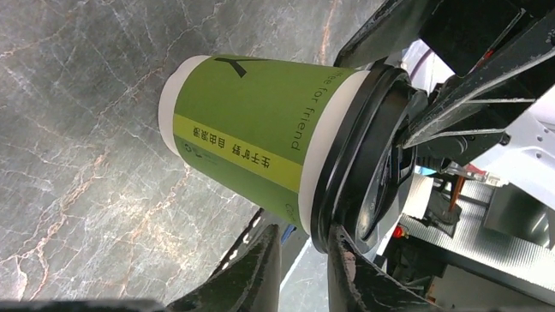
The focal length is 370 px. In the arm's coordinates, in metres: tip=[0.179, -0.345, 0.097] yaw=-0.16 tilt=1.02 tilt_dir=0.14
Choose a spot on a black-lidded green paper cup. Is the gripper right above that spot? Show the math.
Black-lidded green paper cup: at (253, 111)
Spot straight below the gripper: (295, 228)
Offset right in the image: about 0.018 m (measured parallel to the ground, though from here the point appears left of the landing spot)
Offset up in the image: about 0.036 m
Image right, in the arm's axes = (cos(yaw), sin(yaw)) = (cos(-0.16), sin(-0.16)) = (0.987, -0.159)
Image up, in the arm's axes = (-sin(yaw), cos(yaw)) = (0.159, 0.987)
Move = offset right * image right + offset up * image up = 0.018 * (0.987, -0.159) + 0.036 * (0.159, 0.987) = (0.023, 0.033) m
Target = tip + move = (0.179, -0.345) + (0.023, 0.033) = (0.202, -0.312) m
Distance to move = sqrt(0.023^2 + 0.033^2) = 0.040 m
Lined up (within 0.02 m)? 0.040 >= 0.02, so no
